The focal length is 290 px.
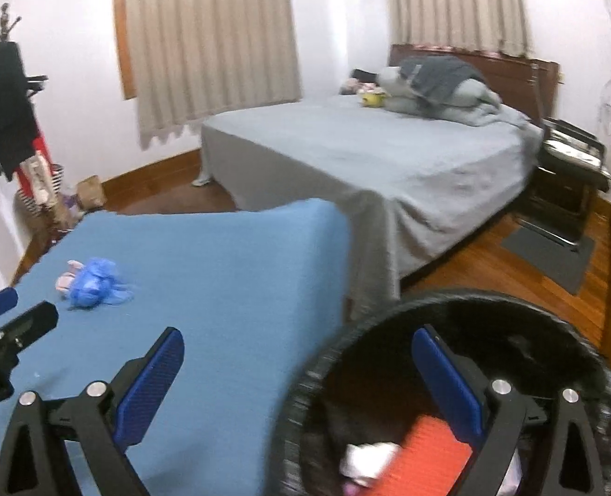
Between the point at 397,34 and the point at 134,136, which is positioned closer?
the point at 134,136

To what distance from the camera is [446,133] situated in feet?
3.648

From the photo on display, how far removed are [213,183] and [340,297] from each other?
1.885 metres

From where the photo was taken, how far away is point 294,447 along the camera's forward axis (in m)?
0.163

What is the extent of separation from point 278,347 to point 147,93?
2.404m

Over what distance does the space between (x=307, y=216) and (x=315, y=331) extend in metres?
0.227

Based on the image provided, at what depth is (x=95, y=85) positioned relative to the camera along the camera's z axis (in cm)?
154.3

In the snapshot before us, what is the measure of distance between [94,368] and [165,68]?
7.869 feet

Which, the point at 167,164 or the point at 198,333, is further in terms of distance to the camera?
the point at 167,164

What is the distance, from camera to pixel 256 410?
209mm

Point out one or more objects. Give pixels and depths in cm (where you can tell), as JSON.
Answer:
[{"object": "black cart", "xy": [569, 171]}, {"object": "grey bed", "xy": [367, 162], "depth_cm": 79.5}, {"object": "orange net", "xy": [413, 468]}, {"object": "scrap", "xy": [65, 281], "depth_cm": 31.6}, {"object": "bag", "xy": [92, 283], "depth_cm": 30.9}, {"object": "black-lined trash bin", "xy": [576, 339]}]

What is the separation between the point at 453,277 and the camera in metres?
1.021

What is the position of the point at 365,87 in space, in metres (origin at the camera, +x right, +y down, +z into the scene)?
(0.638, -1.679, 2.620)

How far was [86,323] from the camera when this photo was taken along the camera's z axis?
11.41 inches

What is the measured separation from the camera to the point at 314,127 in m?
1.234

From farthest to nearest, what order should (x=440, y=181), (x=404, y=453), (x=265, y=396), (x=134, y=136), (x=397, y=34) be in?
(x=397, y=34), (x=134, y=136), (x=440, y=181), (x=404, y=453), (x=265, y=396)

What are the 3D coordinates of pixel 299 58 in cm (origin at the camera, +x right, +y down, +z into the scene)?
(-5.0, -192.7, 243.9)

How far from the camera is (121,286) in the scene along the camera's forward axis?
34.3cm
